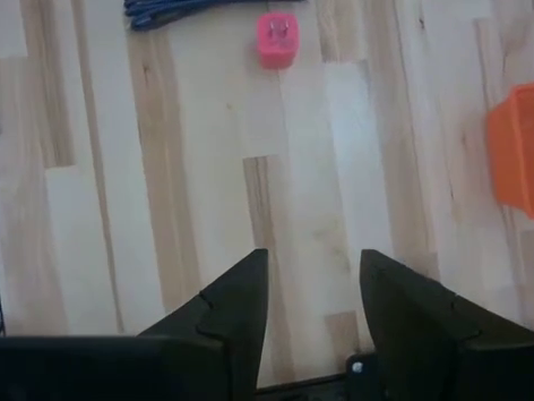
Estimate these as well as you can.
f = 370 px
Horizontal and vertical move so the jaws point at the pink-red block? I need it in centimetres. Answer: 1.2 left, 7.4 up
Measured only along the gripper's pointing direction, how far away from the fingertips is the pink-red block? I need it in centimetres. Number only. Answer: 23.6
